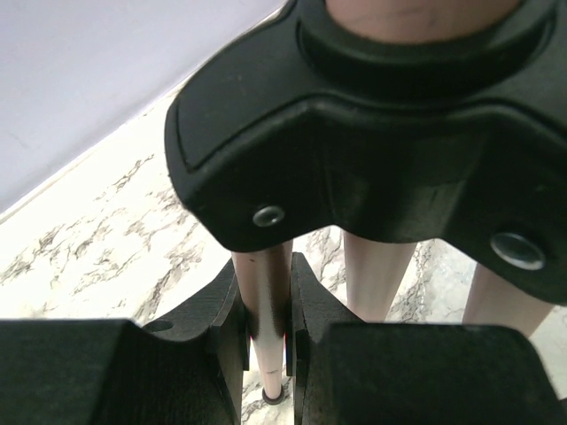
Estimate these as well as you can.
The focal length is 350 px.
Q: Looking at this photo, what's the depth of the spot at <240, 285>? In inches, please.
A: 3.8 in from the camera.
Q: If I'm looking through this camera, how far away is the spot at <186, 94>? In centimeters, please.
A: About 6.6 cm.
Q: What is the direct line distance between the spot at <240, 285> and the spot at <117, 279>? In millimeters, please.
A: Roughly 351 mm in a straight line.
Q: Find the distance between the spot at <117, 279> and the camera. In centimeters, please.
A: Approximately 39.4 cm.
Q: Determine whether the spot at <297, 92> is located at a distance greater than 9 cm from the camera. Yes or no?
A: No
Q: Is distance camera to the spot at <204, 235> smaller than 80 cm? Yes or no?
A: Yes
